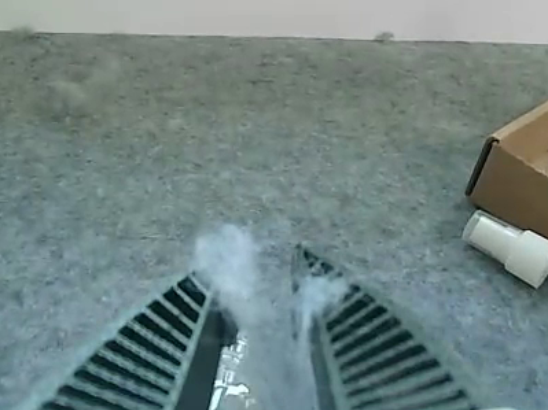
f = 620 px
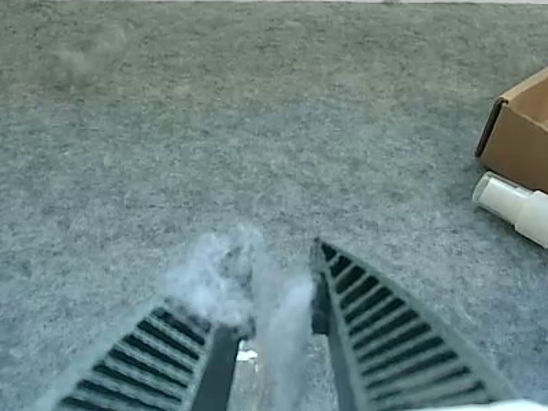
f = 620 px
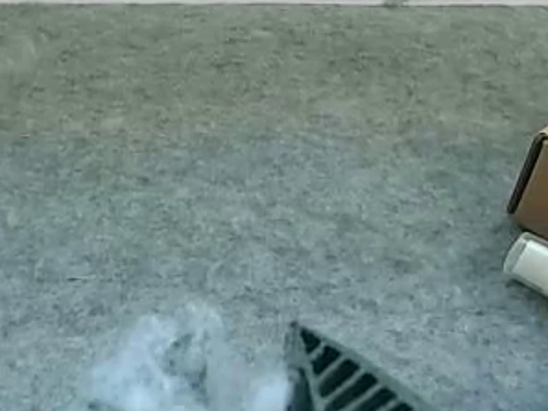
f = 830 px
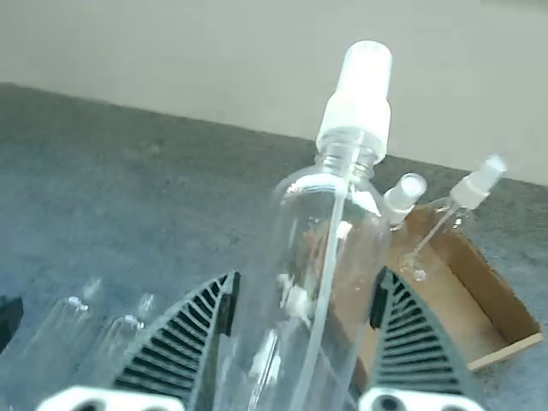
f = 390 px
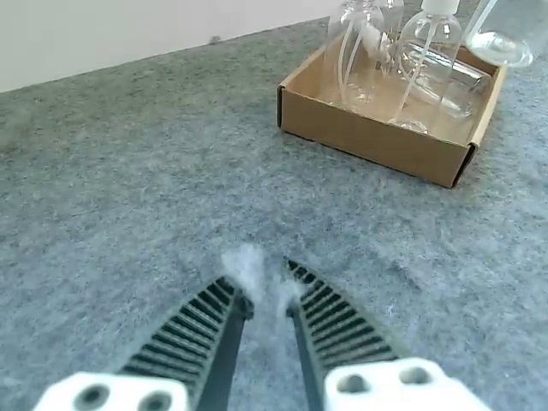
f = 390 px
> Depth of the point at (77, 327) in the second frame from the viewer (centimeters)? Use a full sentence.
The estimated depth of the point at (77, 327) in the second frame from the camera is 23.4 cm.
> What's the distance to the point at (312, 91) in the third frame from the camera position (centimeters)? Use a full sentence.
The distance from the camera to the point at (312, 91) in the third frame is 39.3 cm.
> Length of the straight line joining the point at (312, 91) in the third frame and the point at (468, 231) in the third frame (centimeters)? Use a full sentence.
The real-world distance between the point at (312, 91) in the third frame and the point at (468, 231) in the third frame is approximately 10.9 cm.
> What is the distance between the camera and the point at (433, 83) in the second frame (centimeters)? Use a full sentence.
Measured from the camera, the point at (433, 83) in the second frame is 38.2 cm away.
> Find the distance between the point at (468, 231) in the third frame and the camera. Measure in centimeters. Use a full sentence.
From where the picture was taken, the point at (468, 231) in the third frame is about 32.6 cm away.
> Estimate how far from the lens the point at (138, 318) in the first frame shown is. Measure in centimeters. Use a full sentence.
The photo places the point at (138, 318) in the first frame shown at a depth of 11.0 cm.
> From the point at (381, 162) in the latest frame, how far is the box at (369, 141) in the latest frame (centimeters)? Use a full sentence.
The distance of the point at (381, 162) in the latest frame from the box at (369, 141) in the latest frame is about 2.0 cm.
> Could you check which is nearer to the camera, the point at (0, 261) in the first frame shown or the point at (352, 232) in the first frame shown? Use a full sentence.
Of the point at (0, 261) in the first frame shown and the point at (352, 232) in the first frame shown, the lower depth value goes to the point at (0, 261) in the first frame shown.
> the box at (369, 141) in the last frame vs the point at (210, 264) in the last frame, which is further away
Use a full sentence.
Comparing the point at (210, 264) in the last frame and the box at (369, 141) in the last frame, the more distant object is the box at (369, 141) in the last frame.
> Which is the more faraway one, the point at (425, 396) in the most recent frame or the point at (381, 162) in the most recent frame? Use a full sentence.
Between the point at (381, 162) in the most recent frame and the point at (425, 396) in the most recent frame, the one that lies farther from the camera is the point at (381, 162) in the most recent frame.
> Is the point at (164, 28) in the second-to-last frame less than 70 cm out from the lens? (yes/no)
yes
